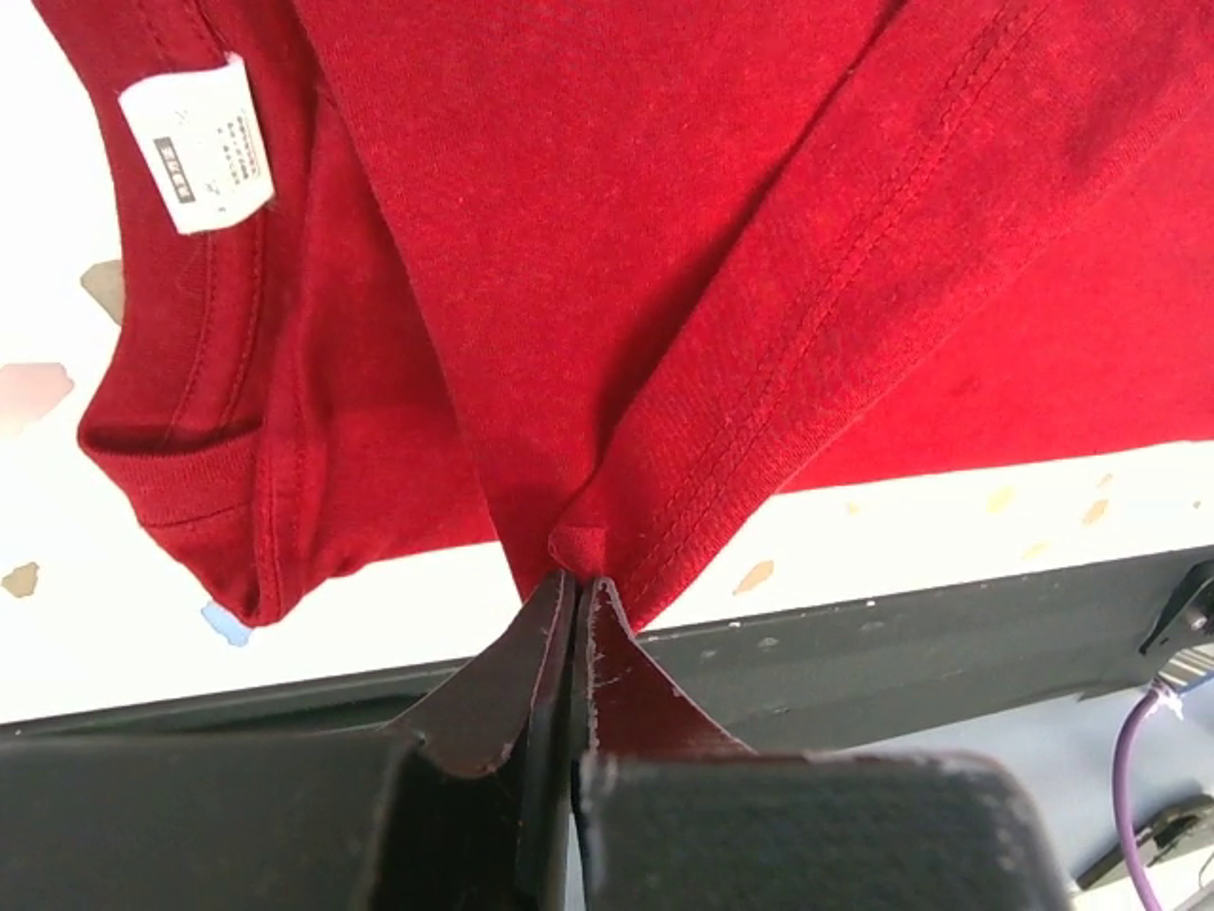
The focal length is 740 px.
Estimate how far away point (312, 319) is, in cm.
15.3
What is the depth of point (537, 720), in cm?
7.7
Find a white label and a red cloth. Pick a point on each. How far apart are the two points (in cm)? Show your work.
White label: at (192, 122), depth ≈ 12.6 cm
Red cloth: at (604, 274), depth ≈ 16.8 cm
Gap in the image plane ≈ 7.2 cm
Depth gap = 16.8 - 12.6 = 4.2 cm
Total distance = √(gap in the image plane² + depth gap²) = √(7.2² + 4.2²) = 8.3 cm
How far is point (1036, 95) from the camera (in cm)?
16.5
